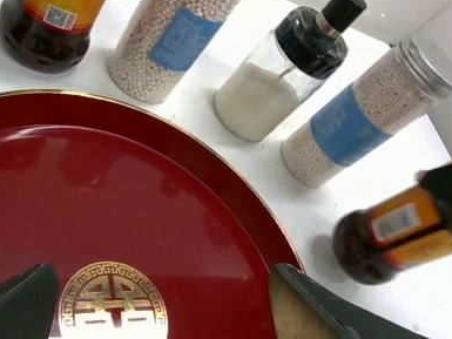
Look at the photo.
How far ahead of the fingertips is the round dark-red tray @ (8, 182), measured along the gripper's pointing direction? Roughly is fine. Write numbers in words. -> Eleven centimetres.
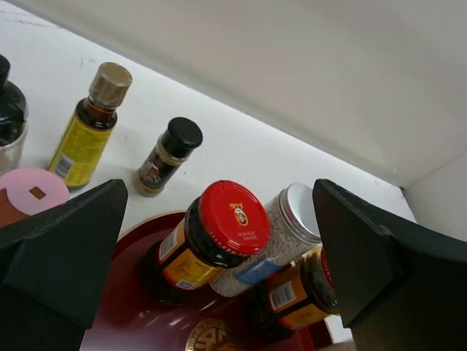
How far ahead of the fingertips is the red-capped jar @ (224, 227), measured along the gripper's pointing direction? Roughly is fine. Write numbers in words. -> Three centimetres.
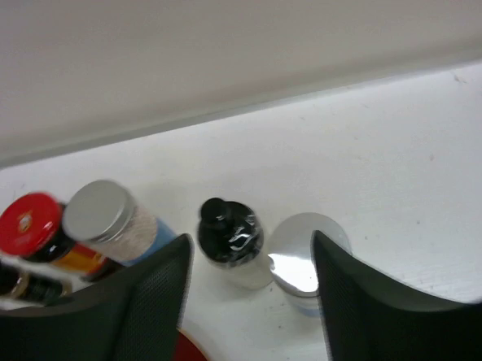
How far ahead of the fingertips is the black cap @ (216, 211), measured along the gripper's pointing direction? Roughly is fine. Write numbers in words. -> Seven centimetres.
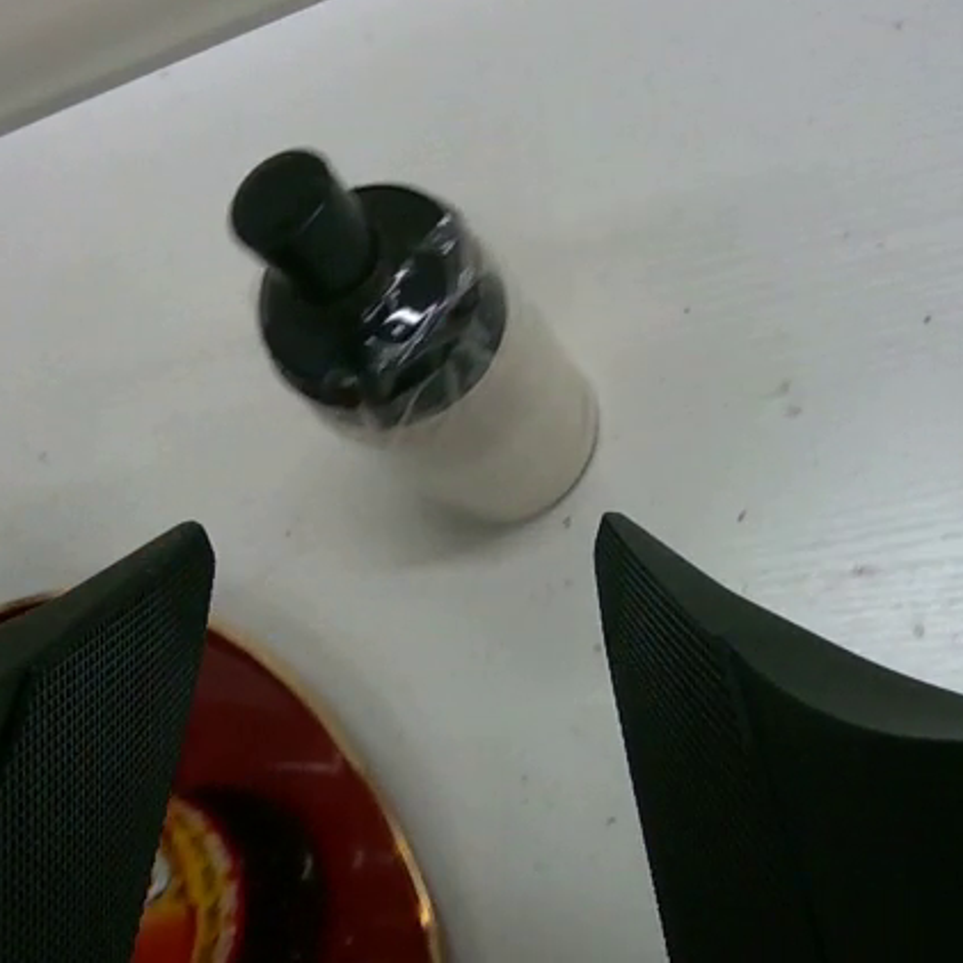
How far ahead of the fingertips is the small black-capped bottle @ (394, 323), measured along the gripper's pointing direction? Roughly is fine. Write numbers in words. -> Six centimetres.
